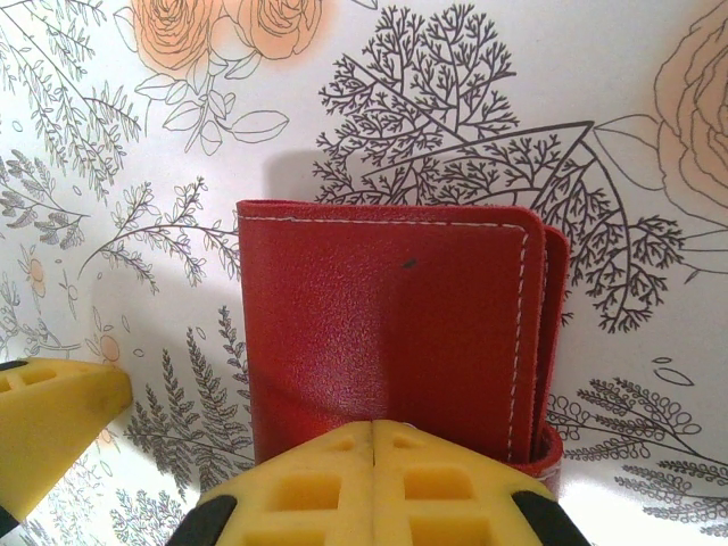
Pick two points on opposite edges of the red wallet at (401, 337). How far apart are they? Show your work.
Actual size ≈ 7.3 cm
Edges: (246, 333), (555, 342)
Size in pixels = √((555 - 246)² + (342 - 333)²) = 309 px
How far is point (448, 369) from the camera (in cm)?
8.9
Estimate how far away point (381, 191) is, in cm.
10.6
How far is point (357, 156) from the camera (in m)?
0.107
